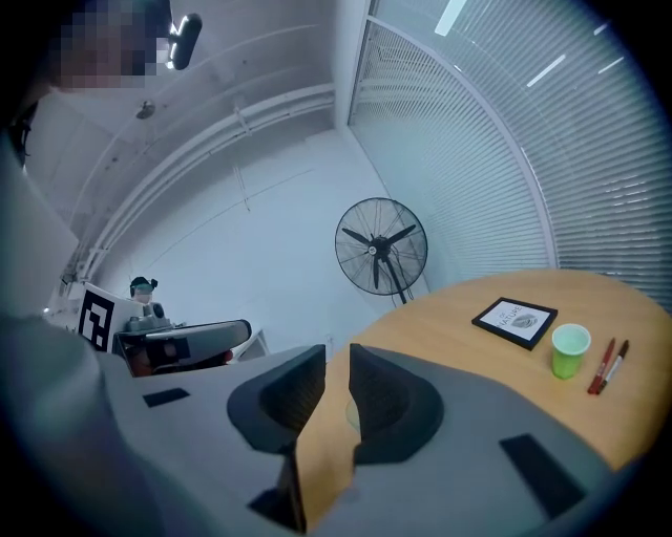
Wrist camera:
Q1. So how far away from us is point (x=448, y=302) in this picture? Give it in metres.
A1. The estimated depth of point (x=448, y=302) from the camera is 0.562 metres.

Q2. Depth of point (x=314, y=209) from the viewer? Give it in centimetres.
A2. The z-distance from the camera to point (x=314, y=209) is 159.5 centimetres.

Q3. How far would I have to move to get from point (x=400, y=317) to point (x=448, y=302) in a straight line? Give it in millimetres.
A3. The direct distance between point (x=400, y=317) and point (x=448, y=302) works out to 212 millimetres.

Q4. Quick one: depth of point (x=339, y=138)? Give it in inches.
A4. Seen from the camera, point (x=339, y=138) lies at a depth of 63.3 inches.

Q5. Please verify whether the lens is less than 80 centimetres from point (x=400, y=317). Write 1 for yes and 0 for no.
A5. 1

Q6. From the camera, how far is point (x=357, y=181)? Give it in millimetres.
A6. From the lens, point (x=357, y=181) is about 1603 millimetres away.

